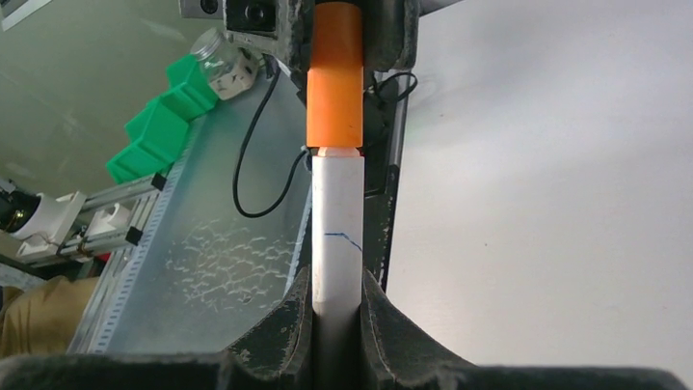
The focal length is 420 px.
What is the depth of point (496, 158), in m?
0.44
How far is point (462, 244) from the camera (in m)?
0.41
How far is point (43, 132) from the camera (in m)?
1.66
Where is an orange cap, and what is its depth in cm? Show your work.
Location: (336, 60)
Edge pixels: (307, 74), (362, 74)
Span in the image = 362 - 307 = 55 px
Actual span ~ 1.2 cm
Depth = focal length * actual span / span in the image = 420 * 1.2 / 55 = 9.2 cm
